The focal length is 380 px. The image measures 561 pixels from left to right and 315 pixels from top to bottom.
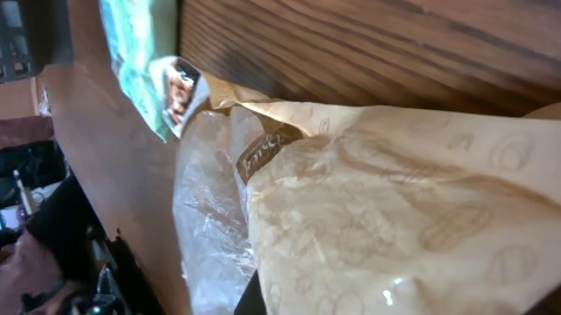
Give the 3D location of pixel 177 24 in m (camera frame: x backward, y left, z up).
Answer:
(-0.222, 0.059, 0.077)

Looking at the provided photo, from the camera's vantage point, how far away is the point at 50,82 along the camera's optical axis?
0.669 m

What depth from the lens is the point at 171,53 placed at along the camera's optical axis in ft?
0.744

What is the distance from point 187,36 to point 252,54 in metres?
0.065

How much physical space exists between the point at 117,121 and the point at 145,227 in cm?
10.8

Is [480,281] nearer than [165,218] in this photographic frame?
Yes

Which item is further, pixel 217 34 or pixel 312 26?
pixel 217 34

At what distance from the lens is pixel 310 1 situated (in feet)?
0.440

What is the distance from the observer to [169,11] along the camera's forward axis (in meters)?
0.208

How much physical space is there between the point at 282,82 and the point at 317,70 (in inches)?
0.86

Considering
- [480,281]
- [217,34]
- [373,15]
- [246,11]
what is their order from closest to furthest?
[480,281] → [373,15] → [246,11] → [217,34]

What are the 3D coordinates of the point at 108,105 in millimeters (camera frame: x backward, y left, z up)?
(-390, 171, 52)

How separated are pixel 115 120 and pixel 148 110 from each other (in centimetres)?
15.3

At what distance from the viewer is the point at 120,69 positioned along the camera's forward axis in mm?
265

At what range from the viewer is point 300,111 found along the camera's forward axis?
5.35 inches

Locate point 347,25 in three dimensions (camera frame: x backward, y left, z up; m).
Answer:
(-0.123, -0.022, 0.044)

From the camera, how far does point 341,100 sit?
0.437ft

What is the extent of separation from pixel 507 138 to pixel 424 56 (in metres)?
0.036

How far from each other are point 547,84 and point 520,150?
0.062 ft

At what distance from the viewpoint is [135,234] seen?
435mm

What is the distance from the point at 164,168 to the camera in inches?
11.79

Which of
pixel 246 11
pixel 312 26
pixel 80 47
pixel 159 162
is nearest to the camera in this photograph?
pixel 312 26

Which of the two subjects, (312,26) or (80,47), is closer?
(312,26)
